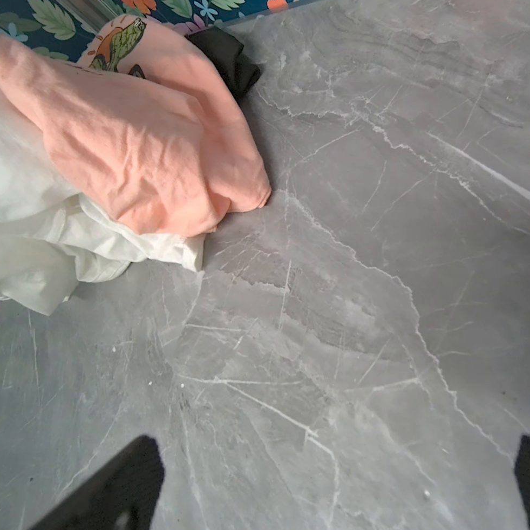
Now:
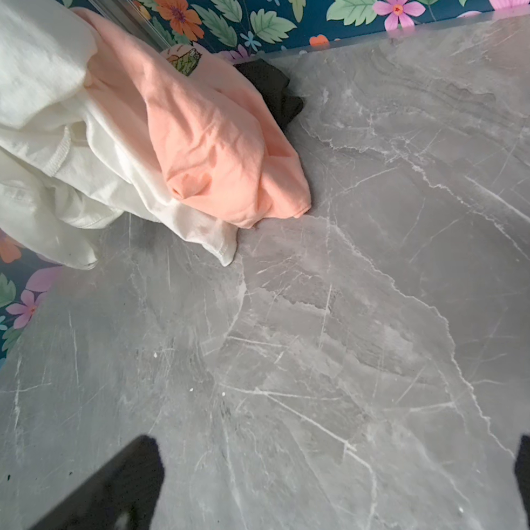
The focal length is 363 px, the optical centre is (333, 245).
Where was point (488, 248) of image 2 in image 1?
[453, 208]
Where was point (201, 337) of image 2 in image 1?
[159, 327]
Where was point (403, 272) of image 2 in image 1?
[365, 242]
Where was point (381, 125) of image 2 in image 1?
[341, 86]
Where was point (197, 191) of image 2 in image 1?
moved
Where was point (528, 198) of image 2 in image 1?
[494, 151]
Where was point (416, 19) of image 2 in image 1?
out of view
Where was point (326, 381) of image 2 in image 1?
[286, 364]
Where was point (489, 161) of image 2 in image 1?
[453, 114]
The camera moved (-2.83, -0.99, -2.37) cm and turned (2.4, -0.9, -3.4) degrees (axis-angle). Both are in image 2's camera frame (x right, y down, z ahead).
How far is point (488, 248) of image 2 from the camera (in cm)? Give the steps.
Match in image 1: (453, 208)
Lens distortion: small
Without the rotation = (453, 208) rotated by (-2.4, 0.9, 3.4) degrees = (461, 230)
Disparity in x = 461 - 488 = -27 px
Pixels from centre = 461 - 333 = 128 px
Depth = (focal length × move right - pixels from centre × move ahead) / disparity = (363 × (-2.83) - 128 × (-2.37)) / (-27) = (-1027.29 - (-303.36)) / (-27) = -723.93 / (-27) = 26.8 cm
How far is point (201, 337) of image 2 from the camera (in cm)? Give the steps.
Match in image 1: (159, 327)
Lens distortion: small, but non-square pixels can throw off triangulation
Depth by eye ≈ 35.0 cm
